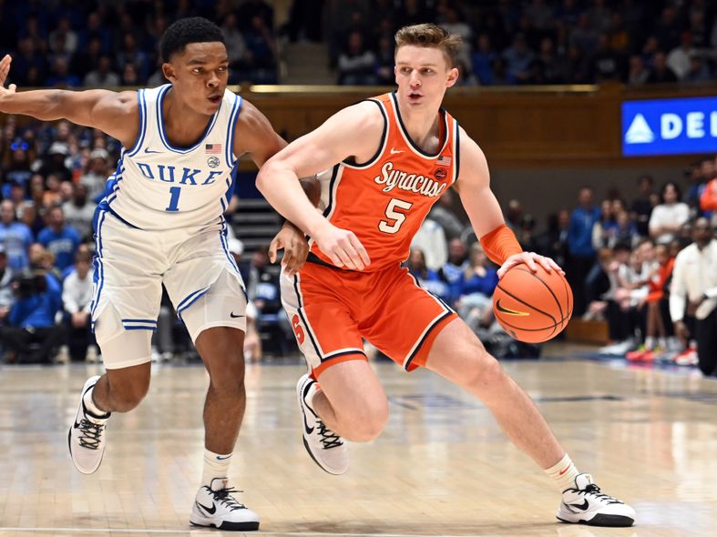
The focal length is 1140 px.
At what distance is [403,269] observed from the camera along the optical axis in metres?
4.97

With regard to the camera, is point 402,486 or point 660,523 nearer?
point 660,523

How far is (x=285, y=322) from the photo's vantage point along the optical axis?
14304 millimetres

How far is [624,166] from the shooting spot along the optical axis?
1929 centimetres

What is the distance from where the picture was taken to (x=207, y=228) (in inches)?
198

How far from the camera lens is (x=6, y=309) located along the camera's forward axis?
45.4ft

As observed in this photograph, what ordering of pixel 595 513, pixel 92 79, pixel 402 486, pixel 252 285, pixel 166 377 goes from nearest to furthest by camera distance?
pixel 595 513 < pixel 402 486 < pixel 166 377 < pixel 252 285 < pixel 92 79

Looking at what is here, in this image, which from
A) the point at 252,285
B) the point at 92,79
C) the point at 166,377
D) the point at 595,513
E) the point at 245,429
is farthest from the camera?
the point at 92,79

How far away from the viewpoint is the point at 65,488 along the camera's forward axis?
5.63 metres

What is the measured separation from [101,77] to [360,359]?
577 inches

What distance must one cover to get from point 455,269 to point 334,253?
10.9m

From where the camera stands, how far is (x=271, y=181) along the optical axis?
173 inches

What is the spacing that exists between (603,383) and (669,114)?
8307mm

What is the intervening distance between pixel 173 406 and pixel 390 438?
2536 mm

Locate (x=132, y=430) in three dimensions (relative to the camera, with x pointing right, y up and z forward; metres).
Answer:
(-1.57, -1.13, 7.94)

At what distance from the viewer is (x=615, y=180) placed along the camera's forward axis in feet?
66.7

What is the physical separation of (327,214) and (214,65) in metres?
0.76

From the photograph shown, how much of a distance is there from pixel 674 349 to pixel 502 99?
272 inches

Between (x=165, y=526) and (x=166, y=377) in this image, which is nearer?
(x=165, y=526)

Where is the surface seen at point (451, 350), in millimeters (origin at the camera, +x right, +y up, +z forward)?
(376, -333, 4614)

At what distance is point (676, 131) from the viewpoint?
18.1 metres

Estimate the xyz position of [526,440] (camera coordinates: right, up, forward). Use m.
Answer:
(0.69, -0.71, 4.67)

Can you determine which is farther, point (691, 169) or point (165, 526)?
point (691, 169)
